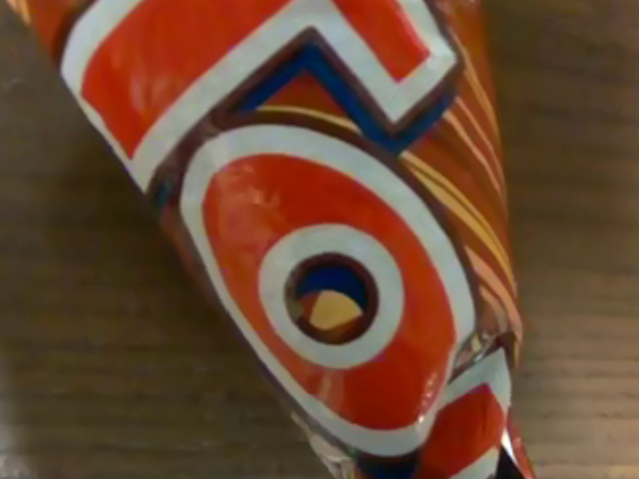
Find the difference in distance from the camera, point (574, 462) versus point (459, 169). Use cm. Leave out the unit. 4.1
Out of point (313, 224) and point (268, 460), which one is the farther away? point (268, 460)
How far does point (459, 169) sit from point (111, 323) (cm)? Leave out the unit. 5.1
